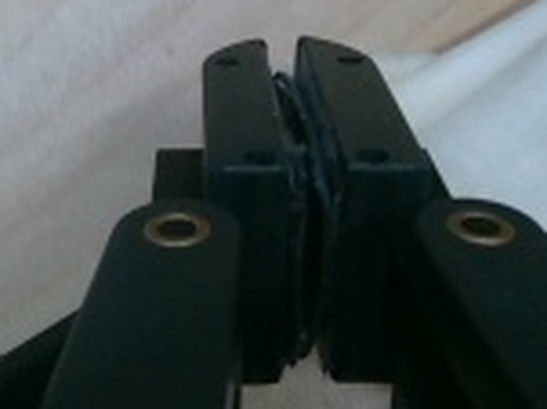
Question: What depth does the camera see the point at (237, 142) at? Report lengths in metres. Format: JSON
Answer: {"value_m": 0.09}

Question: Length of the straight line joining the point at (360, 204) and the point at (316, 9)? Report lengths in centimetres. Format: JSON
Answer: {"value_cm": 6}

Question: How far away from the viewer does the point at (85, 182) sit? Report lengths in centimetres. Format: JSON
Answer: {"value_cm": 12}

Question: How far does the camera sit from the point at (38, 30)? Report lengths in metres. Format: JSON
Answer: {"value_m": 0.12}

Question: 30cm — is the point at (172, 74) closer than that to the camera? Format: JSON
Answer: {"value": true}

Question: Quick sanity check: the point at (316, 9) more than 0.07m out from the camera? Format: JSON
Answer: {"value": true}

